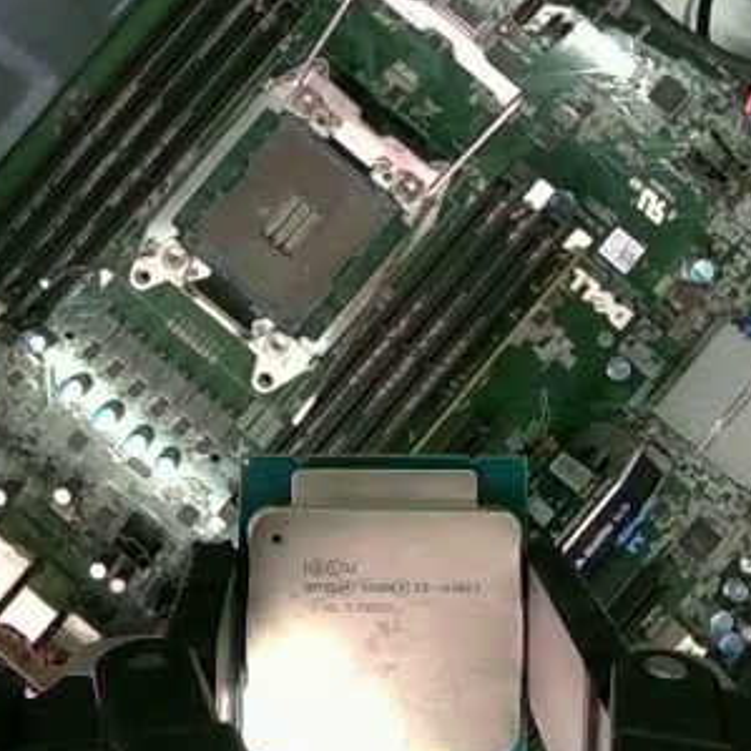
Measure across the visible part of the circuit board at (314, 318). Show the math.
Actual size ≈ 30.0 cm
Opposite edges: (58, 101), (711, 655)
Size in pixels = √((711 - 58)² + (655 - 101)²) = 856 px
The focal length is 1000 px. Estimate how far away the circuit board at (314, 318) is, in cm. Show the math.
Distance = focal length · actual size / size in pixels = 1000 · 30.0 / 856 = 35.0 cm
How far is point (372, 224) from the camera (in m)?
0.345
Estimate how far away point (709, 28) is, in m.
0.354
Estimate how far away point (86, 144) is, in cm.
34.6
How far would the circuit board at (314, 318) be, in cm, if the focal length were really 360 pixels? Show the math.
Distance = focal length · actual size / size in pixels = 360 · 30.0 / 856 = 12.6 cm
